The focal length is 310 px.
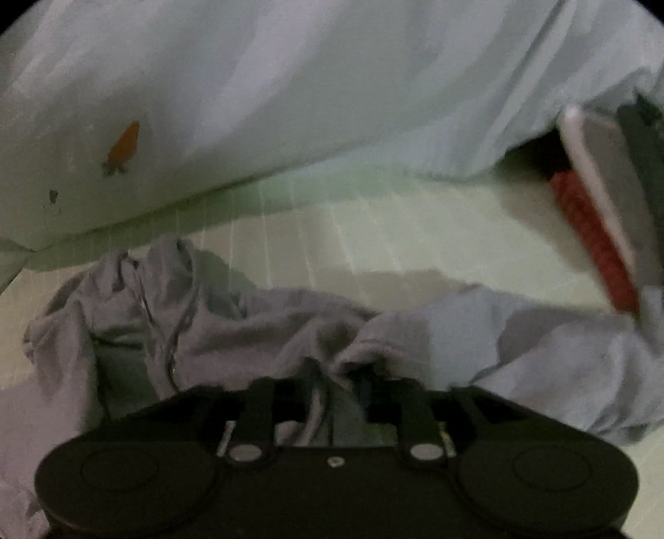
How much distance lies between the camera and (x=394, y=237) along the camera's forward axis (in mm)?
314

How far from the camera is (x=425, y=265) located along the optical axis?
28.6 cm

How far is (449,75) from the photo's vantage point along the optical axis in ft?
0.78

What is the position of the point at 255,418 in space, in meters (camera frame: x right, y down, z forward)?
(-0.020, 0.031, 0.069)

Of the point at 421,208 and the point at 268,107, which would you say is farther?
the point at 421,208

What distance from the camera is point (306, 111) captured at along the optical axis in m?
0.26

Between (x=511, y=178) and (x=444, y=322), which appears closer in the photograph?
(x=444, y=322)

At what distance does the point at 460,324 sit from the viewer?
19.3 centimetres

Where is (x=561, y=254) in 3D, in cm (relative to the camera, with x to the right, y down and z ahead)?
(25.0, -4.0, 28.0)

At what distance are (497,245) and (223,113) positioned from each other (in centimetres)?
29.9

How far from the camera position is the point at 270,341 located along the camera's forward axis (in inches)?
7.47

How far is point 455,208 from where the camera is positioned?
0.34 m

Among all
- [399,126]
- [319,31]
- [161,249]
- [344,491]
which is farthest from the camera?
[399,126]

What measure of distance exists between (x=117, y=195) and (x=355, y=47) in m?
0.29

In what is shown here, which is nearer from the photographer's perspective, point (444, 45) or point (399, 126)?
point (444, 45)

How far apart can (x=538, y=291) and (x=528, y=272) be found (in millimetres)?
25

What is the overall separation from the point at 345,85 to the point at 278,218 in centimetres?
16.9

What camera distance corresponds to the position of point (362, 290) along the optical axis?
27.5 centimetres

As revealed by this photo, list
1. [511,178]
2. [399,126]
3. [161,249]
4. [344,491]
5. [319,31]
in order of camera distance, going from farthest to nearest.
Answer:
[511,178], [399,126], [161,249], [319,31], [344,491]

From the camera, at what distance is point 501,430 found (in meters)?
0.06

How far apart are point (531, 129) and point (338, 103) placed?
25.1 centimetres

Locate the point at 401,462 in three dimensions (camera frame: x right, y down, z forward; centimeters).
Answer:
(1.3, 3.4, 5.3)

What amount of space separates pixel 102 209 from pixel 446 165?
0.42 metres
